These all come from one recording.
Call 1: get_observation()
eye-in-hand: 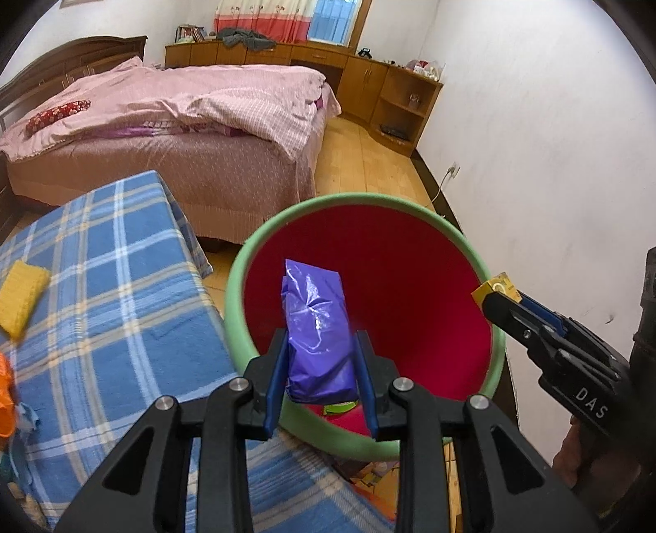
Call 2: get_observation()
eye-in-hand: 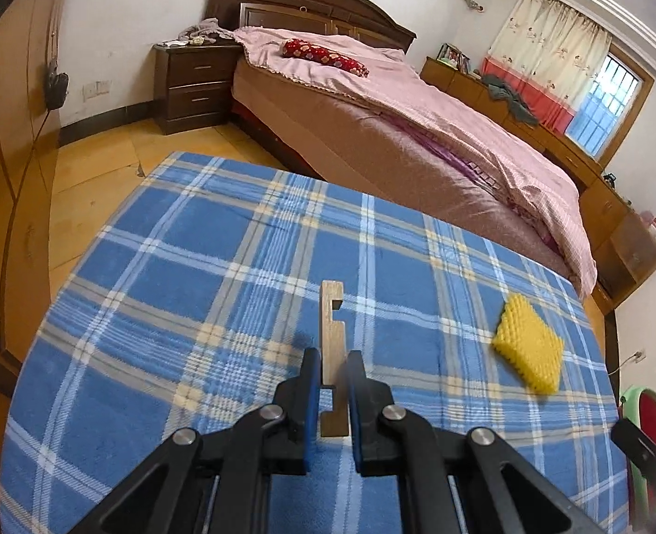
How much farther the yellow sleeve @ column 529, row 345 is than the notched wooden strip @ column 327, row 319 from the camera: 5.4 cm.
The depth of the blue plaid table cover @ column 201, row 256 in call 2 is 17.5 cm.
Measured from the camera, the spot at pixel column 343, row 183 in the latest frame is 104.0 cm away.
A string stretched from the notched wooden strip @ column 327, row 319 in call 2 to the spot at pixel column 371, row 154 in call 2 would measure 88.9 cm.
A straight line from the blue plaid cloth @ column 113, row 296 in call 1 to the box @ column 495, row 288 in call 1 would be 28.1 cm long.
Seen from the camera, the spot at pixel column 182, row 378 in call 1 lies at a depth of 13.0 cm.
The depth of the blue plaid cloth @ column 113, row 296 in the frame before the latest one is 14.8 cm.
